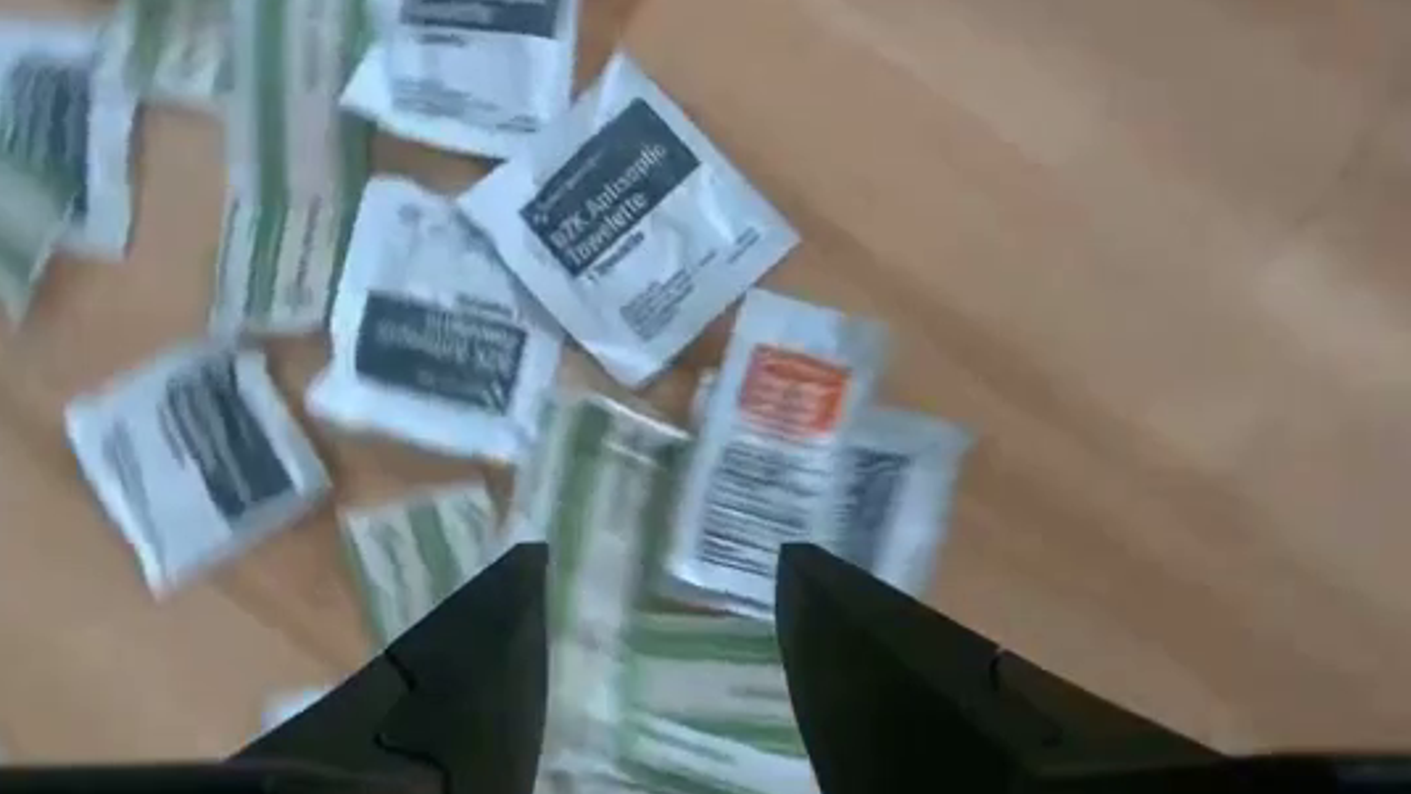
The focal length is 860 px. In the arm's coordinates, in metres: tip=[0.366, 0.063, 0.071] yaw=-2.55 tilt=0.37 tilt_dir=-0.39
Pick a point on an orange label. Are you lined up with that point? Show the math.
Orange label: pixel (792, 386)
Spot straight below the gripper: (718, 497)
Offset right in the picture ≈ 0.014 m
Offset up in the picture ≈ 0.023 m
Picture right, in the arm's axes = (cos(yaw), sin(yaw)) = (cos(-2.55), sin(-2.55)) = (-0.830, -0.558)
Picture up, in the arm's axes = (-sin(yaw), cos(yaw)) = (0.558, -0.830)
Move = offset right * picture right + offset up * picture up = 0.014 * (-0.830, -0.558) + 0.023 * (0.558, -0.830) = (0.001, -0.027) m
New position = tip + move = (0.366, 0.063) + (0.001, -0.027) = (0.367, 0.036) m
Distance to move = sqrt(0.001^2 + (-0.027)^2) = 0.027 m
Lined up (within 0.02 m)? 0.027 >= 0.02, so no
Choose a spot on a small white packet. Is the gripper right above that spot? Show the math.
Small white packet: pixel (634, 228)
Spot straight below the gripper: (718, 497)
Offset right in the picture ≈ -0.019 m
Offset up in the picture ≈ 0.057 m
Picture right, in the arm's axes = (cos(yaw), sin(yaw)) = (cos(-2.55), sin(-2.55)) = (-0.830, -0.558)
Picture up, in the arm's axes = (-sin(yaw), cos(yaw)) = (0.558, -0.830)
Move = offset right * picture right + offset up * picture up = -0.019 * (-0.830, -0.558) + 0.057 * (0.558, -0.830) = (0.048, -0.037) m
New position = tip + move = (0.366, 0.063) + (0.048, -0.037) = (0.414, 0.026) m
Distance to move = sqrt(0.048^2 + (-0.037)^2) = 0.061 m
Lined up (within 0.02 m)? 0.061 >= 0.02, so no
